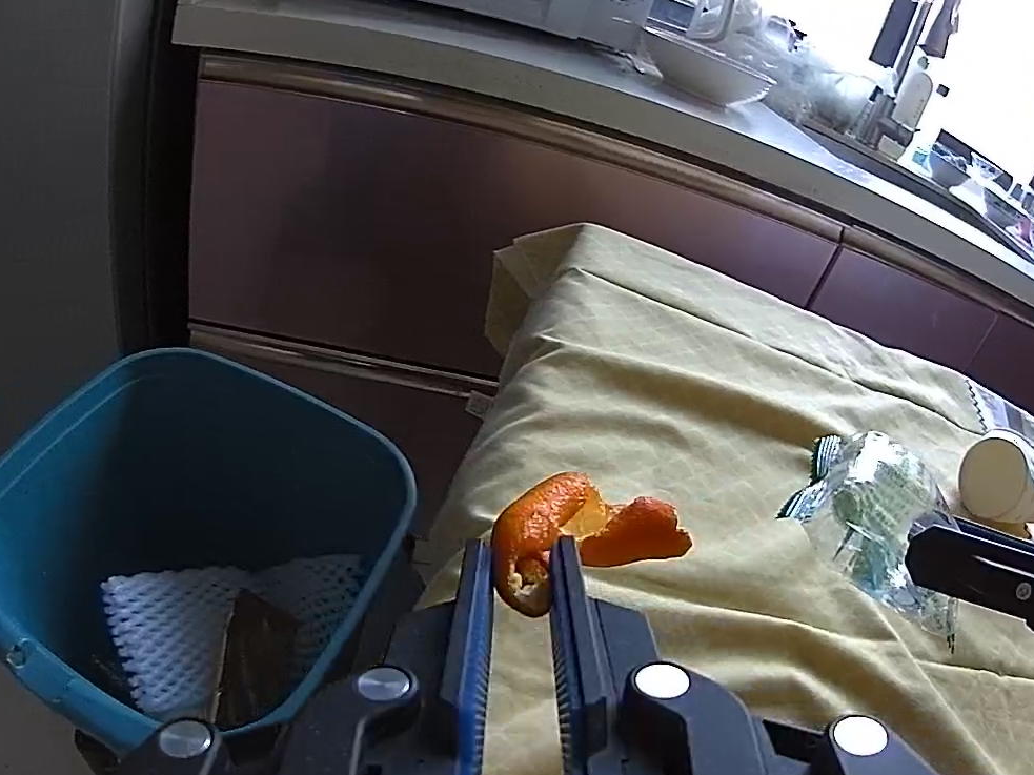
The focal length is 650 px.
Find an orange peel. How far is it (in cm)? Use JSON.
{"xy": [611, 537], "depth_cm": 14.2}
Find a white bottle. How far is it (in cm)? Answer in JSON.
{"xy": [915, 90], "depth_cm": 101.9}
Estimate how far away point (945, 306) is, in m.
0.736
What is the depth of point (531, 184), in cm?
62.2
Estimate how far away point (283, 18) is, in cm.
49.5
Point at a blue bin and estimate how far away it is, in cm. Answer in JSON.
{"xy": [179, 461], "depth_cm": 35.2}
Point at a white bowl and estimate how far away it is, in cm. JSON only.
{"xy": [693, 67], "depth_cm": 69.4}
